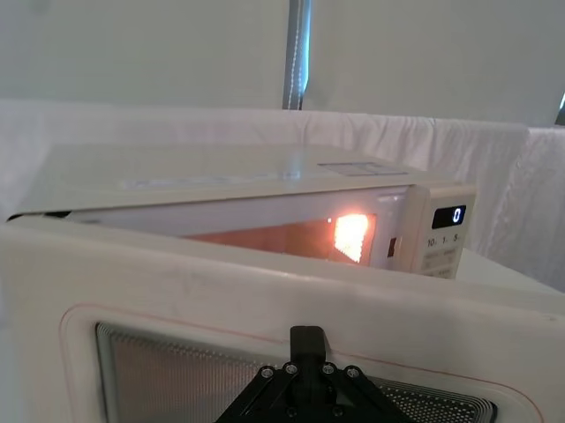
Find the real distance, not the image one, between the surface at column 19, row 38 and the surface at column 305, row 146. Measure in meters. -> 0.571
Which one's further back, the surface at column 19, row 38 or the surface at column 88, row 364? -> surface at column 19, row 38
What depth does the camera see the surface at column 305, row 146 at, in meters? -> 0.586
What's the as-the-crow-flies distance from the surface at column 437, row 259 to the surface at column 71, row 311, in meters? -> 0.357
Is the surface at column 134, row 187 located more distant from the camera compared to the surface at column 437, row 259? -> no
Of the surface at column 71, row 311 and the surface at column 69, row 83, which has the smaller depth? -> surface at column 71, row 311
